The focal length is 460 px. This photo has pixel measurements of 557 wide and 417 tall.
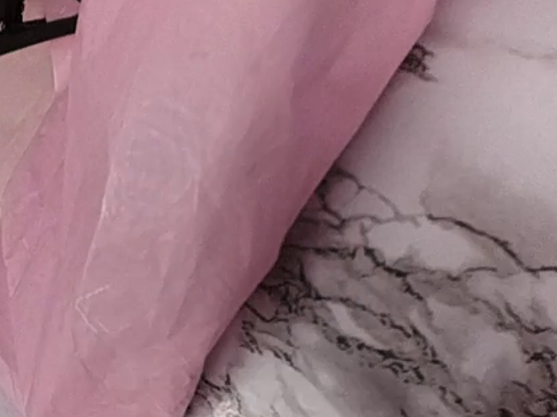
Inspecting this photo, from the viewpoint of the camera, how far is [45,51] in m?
0.277

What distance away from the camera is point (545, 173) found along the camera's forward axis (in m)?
0.119

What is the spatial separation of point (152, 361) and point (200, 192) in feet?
0.189

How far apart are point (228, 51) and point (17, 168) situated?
0.654 feet

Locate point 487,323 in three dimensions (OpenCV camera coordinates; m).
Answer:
(0.059, 0.031, 0.117)

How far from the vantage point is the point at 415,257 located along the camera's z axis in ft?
0.434

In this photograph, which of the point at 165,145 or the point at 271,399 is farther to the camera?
the point at 271,399

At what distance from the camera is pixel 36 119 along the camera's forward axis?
25.8cm

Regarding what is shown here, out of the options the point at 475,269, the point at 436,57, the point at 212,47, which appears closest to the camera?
the point at 212,47

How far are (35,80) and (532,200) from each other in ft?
0.964

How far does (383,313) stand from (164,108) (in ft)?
0.278

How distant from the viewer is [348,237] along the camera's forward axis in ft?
0.473

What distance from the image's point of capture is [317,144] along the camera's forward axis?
0.403 ft

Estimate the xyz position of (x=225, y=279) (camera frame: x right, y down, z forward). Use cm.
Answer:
(-1.4, 1.9, 12.2)

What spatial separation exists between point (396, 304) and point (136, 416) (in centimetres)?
9.9

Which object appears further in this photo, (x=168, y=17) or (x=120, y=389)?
(x=120, y=389)

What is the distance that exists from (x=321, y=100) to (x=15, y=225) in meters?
0.192

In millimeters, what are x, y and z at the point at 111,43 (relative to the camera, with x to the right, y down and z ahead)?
(-46, -47, 117)

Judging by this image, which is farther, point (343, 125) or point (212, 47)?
point (343, 125)

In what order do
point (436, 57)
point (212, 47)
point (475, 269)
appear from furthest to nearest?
point (436, 57) > point (475, 269) > point (212, 47)

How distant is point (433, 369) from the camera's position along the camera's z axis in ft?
0.397

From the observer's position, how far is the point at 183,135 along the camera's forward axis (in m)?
0.107

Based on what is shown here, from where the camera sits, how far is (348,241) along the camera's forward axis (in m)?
0.144
